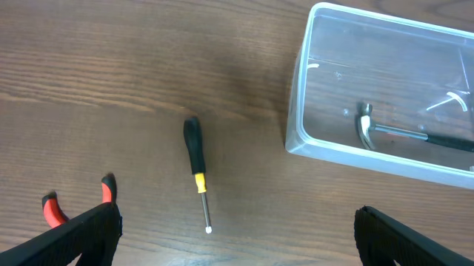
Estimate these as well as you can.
Q1. For the fingertips to meet the container at (386, 61), what sideways, vertical and forward/back shift is required in mm? No need to be exact. Don't use digits.
A1. right: two hundred thirty-one millimetres, then up: nine millimetres, then forward: three hundred fourteen millimetres

Q2. Whether the screwdriver at (193, 135) is to the gripper's right. Yes or no?
A2. no

Q3. For the next grasp on the hammer at (367, 125), shift left or shift right?
A3. right

Q4. How much farther forward along the gripper's axis is the hammer at (367, 125) than the fingertips in mm? No need to be exact. Don't use digits.
A4. two hundred forty-six millimetres

Q5. How far should the end effector advance along its axis to be level with the screwdriver at (193, 135) in mm? No need to be exact. Don't use digits.
A5. two hundred seventeen millimetres

